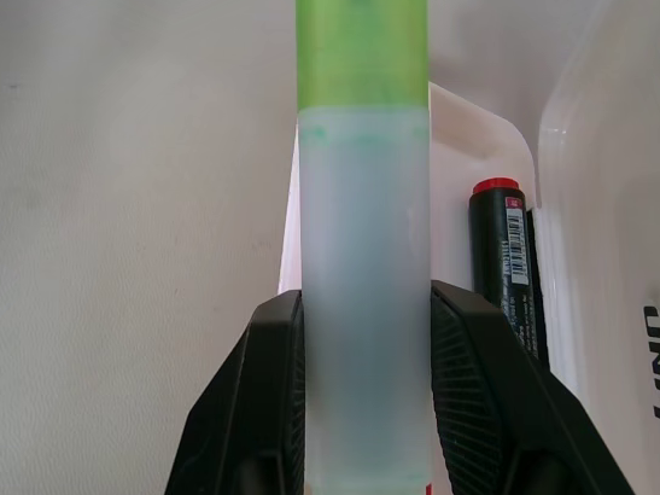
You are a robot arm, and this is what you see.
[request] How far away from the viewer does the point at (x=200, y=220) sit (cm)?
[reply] Estimated at 16.3 cm.
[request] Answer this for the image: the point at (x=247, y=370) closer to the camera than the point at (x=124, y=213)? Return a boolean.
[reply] True
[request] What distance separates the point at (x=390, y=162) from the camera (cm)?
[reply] The point at (x=390, y=162) sits about 8.6 cm away.
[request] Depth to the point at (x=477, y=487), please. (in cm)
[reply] That's 6.6 cm.
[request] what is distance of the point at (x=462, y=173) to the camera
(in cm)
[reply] Estimated at 19.9 cm.
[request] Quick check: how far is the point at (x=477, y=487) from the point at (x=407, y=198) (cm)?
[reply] I'd say 4.8 cm.
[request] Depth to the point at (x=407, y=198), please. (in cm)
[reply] Roughly 8.7 cm.
